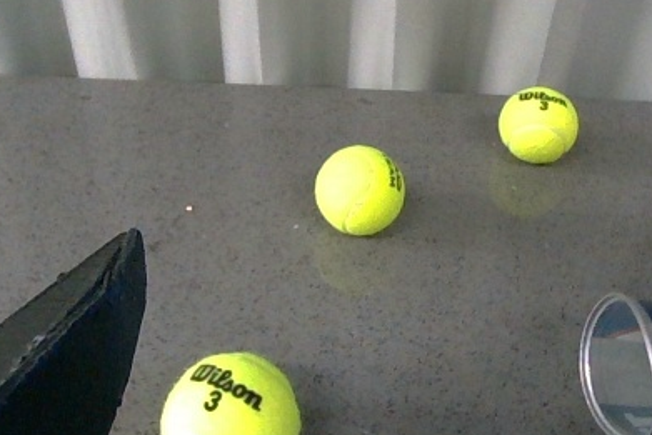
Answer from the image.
Quick one: lateral offset from the jaws to the ball at (230, 414)? -> 2.5 inches left
In the direction the fingers point, how far is the ball at (230, 414) ahead of the jaws? -> roughly 4.7 inches
